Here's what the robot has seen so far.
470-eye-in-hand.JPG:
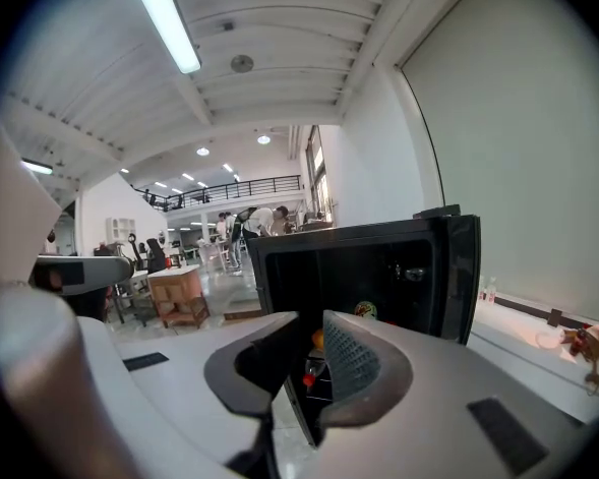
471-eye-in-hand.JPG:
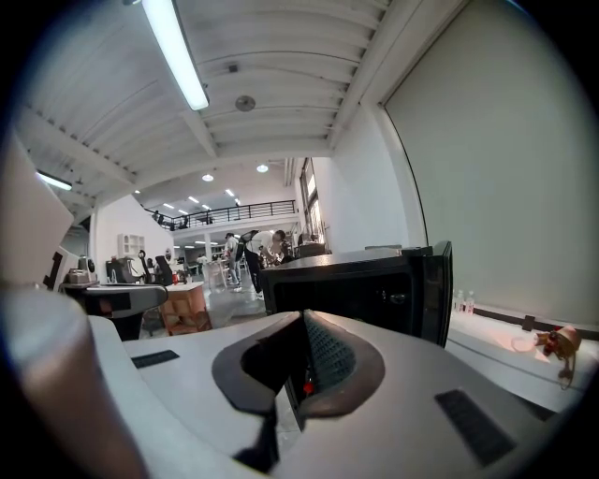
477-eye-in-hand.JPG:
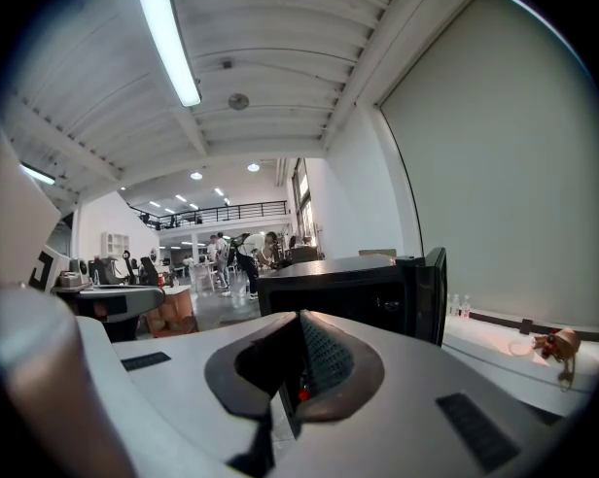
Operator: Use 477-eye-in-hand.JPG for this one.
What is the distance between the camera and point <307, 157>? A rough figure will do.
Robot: 2.5 m
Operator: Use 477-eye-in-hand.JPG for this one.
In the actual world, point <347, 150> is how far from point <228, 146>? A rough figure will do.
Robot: 1.8 m
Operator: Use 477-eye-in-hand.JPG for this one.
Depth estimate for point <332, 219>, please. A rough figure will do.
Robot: 2.6 m
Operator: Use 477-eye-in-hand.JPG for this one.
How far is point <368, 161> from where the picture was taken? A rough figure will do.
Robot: 1.4 m
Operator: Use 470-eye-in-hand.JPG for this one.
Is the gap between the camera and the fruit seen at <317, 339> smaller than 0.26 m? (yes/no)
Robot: no
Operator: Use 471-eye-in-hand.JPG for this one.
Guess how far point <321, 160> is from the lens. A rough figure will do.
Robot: 2.9 m
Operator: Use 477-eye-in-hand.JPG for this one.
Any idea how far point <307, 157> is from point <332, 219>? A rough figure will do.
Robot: 1.2 m
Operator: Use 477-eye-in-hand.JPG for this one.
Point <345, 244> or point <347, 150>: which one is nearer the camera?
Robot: point <347, 150>
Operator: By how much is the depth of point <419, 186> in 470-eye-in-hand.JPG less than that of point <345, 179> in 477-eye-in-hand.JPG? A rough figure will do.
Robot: 1.0 m
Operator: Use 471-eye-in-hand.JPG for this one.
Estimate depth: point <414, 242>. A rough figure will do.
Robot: 1.1 m
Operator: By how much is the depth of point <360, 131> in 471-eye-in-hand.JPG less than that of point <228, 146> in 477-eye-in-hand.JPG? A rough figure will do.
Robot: 0.6 m
